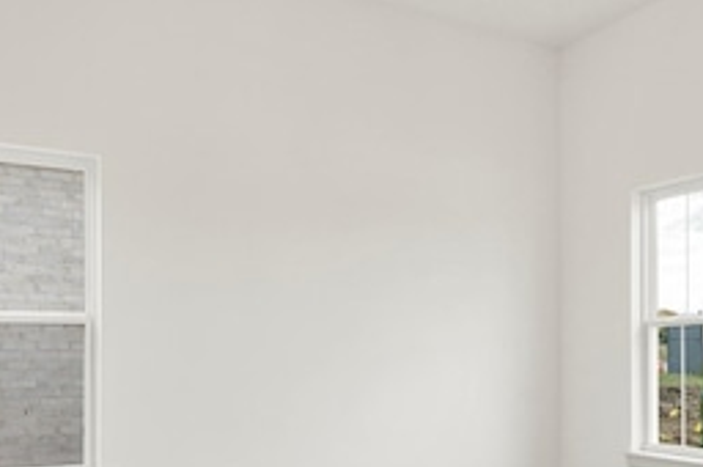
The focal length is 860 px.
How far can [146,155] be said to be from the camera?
4.60 m

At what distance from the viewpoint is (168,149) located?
4646mm

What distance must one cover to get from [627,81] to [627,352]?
5.35 ft

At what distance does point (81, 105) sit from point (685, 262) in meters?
3.29

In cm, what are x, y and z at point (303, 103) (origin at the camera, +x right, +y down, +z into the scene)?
(-24, -70, 502)

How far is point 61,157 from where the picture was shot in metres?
4.48

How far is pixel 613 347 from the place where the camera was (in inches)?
200

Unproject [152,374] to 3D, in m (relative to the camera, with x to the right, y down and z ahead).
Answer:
(-0.98, 0.73, 4.43)

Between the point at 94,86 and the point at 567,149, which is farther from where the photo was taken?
the point at 567,149

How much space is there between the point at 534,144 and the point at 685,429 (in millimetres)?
2116

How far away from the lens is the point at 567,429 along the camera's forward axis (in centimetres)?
538

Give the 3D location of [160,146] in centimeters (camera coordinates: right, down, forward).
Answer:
(-93, -41, 463)

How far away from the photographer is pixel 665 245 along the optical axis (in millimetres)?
4925

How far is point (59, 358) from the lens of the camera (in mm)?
4369

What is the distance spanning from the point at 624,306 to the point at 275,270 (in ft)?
6.83

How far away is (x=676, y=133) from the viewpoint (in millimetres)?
4694

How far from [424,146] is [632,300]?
157cm

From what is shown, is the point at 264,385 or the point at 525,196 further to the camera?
the point at 525,196

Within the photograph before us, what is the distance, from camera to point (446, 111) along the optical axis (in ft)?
17.7

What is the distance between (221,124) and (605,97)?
7.62 ft

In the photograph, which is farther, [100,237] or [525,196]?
[525,196]
